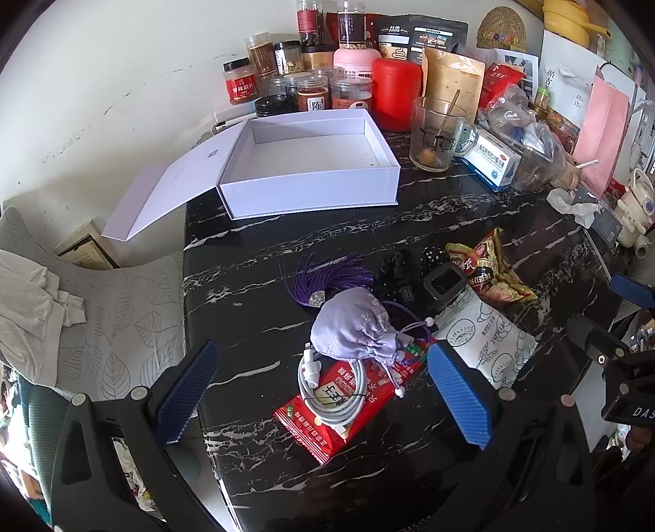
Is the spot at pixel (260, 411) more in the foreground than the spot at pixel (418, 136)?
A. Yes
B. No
A
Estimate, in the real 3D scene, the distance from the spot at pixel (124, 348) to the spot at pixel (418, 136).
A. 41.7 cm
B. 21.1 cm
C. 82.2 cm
C
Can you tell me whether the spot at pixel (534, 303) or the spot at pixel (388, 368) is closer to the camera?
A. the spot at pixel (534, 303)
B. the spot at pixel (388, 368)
B
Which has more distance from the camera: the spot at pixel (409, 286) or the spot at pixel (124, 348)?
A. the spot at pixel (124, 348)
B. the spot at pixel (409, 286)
A
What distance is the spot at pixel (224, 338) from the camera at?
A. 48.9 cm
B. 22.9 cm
B
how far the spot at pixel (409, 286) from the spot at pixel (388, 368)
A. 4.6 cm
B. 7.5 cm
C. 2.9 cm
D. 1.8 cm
B
